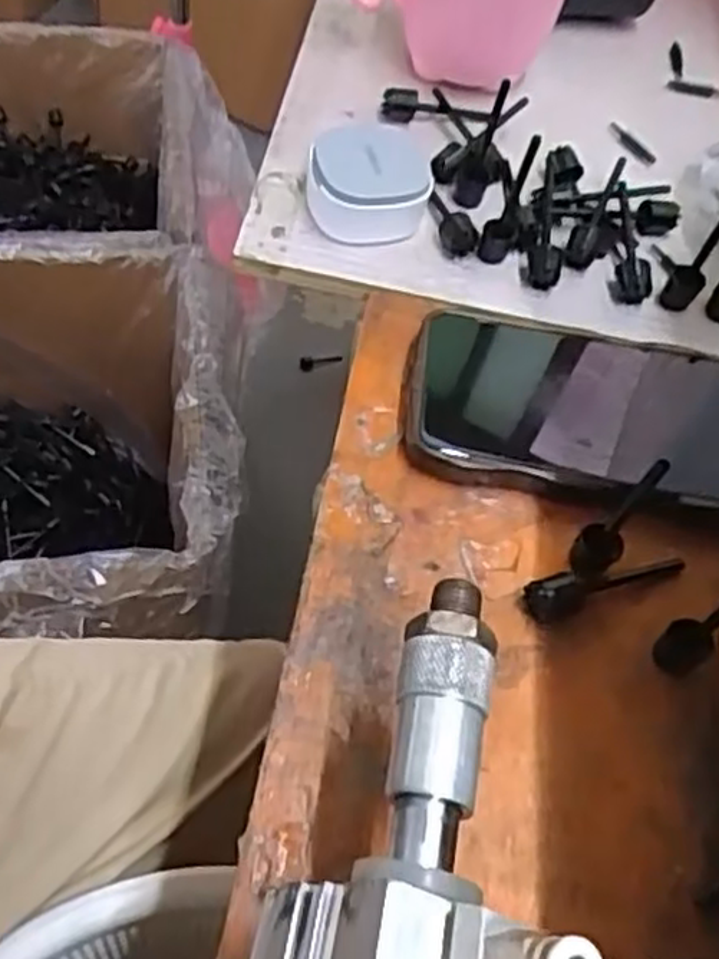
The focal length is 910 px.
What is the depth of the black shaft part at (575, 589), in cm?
32.2
